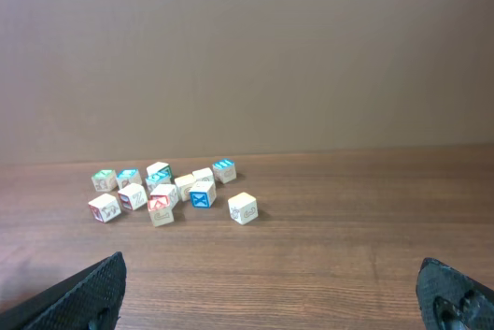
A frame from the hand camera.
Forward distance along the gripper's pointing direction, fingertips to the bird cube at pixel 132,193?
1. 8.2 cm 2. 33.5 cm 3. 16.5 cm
2. 33.5 cm

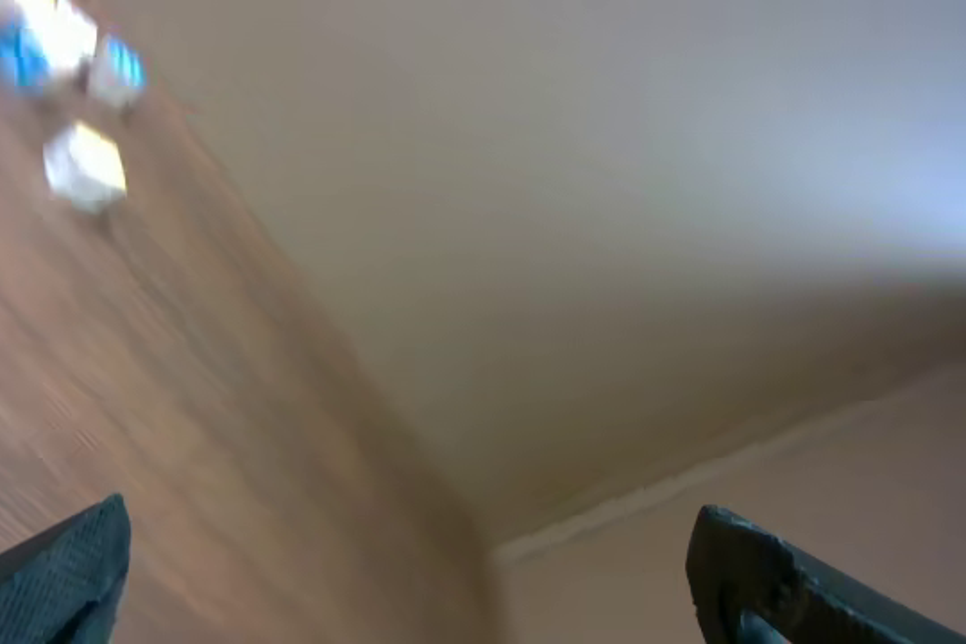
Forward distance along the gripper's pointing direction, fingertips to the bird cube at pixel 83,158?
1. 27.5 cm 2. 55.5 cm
1. 27.5 cm

